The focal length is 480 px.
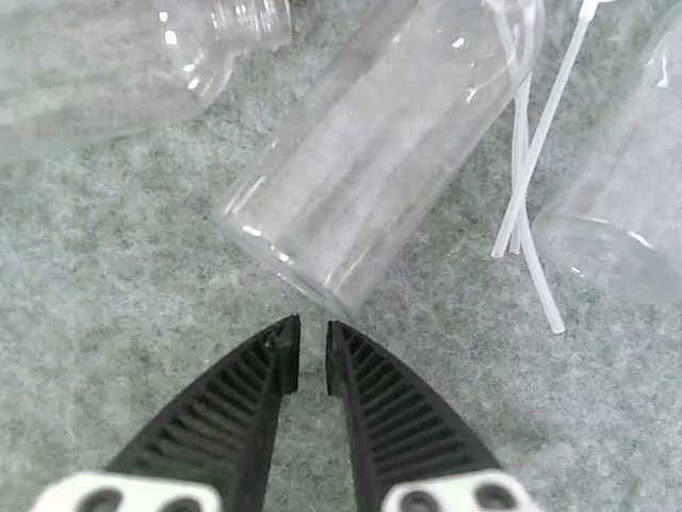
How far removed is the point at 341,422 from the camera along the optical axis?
0.135 m

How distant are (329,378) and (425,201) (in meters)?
0.059

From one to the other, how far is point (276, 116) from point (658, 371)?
14.1 centimetres

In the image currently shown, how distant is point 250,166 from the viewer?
0.443ft

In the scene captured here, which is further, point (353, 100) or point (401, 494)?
point (353, 100)

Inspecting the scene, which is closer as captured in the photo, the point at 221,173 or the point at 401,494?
the point at 401,494

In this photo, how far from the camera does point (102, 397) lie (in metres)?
0.126

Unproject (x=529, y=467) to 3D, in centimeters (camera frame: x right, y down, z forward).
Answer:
(5.3, 6.2, 14.3)

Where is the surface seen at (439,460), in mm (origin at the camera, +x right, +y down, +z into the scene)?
(16, 36, 86)

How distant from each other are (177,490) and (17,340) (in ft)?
0.271

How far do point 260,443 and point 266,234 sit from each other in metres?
0.060

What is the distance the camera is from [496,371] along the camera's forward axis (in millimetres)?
143

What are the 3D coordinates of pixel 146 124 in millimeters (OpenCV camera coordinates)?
(-56, -36, 132)

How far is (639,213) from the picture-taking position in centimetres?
15.3

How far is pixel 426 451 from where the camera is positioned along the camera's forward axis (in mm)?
88

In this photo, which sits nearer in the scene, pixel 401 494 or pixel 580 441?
pixel 401 494

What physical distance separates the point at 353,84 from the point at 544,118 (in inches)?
2.38

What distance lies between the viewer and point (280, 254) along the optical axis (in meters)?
0.133

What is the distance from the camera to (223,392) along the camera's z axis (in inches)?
3.82

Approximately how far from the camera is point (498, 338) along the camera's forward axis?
14.4 centimetres

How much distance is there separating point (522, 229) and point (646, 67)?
70 millimetres
